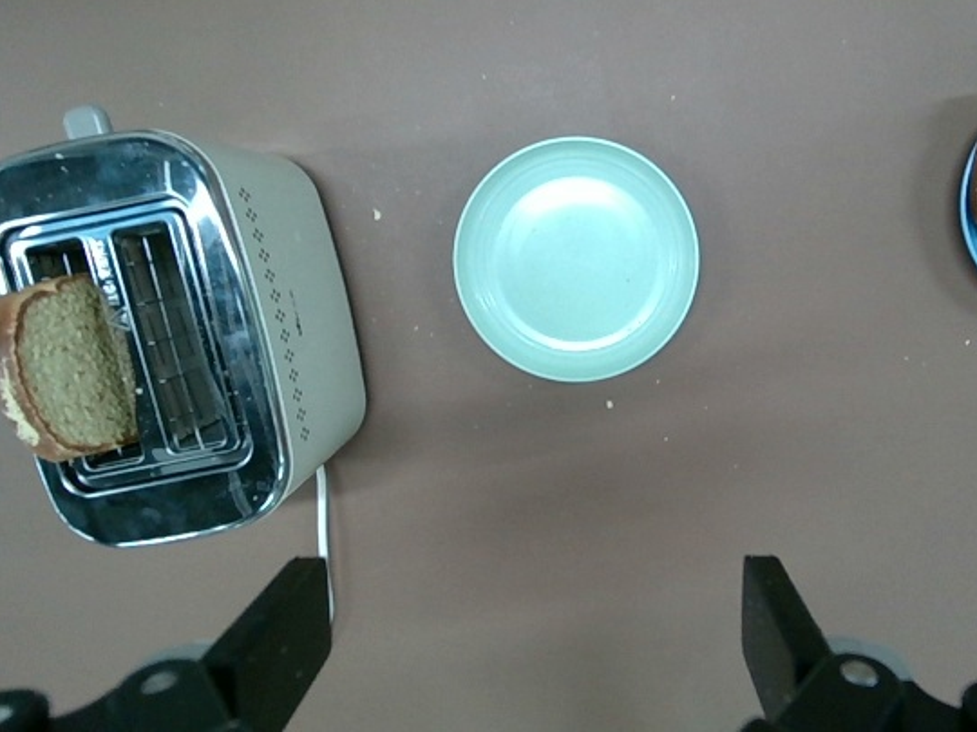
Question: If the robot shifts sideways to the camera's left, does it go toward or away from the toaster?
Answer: toward

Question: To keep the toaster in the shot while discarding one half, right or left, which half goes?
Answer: right

